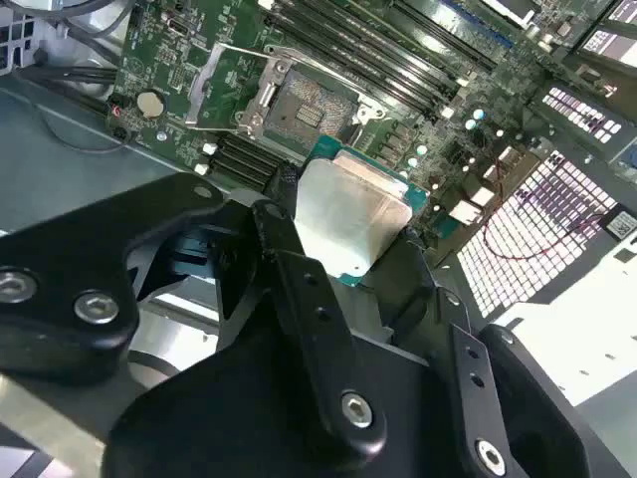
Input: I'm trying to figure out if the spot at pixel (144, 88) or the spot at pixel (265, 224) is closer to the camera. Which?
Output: the spot at pixel (265, 224)
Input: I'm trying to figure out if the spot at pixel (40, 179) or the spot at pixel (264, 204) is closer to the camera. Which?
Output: the spot at pixel (264, 204)
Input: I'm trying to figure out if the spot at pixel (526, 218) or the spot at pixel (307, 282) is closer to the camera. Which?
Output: the spot at pixel (307, 282)
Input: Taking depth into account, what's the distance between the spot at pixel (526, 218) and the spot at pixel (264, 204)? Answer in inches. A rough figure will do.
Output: 9 inches
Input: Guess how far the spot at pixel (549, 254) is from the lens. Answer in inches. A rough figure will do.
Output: 10 inches
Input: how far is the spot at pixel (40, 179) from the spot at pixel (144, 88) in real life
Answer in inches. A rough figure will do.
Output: 4 inches
